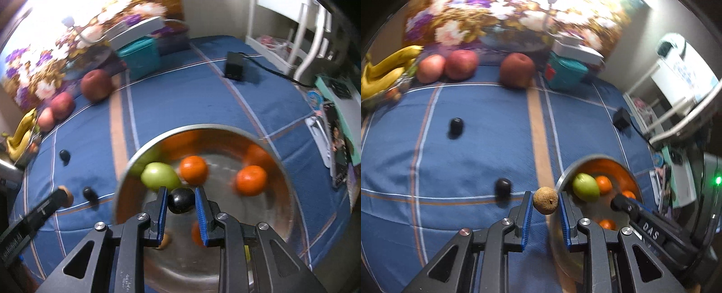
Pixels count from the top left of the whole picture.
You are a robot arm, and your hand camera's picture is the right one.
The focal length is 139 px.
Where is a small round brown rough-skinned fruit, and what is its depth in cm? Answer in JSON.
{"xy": [545, 200], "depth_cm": 11.7}
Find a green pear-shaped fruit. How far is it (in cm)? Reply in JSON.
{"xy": [585, 187], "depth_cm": 19.7}
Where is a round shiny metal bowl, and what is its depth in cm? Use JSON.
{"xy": [565, 174], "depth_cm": 19.3}
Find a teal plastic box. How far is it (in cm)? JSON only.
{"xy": [565, 73], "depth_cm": 26.4}
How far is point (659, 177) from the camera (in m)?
0.331
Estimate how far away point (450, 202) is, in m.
0.149
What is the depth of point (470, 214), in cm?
15.4
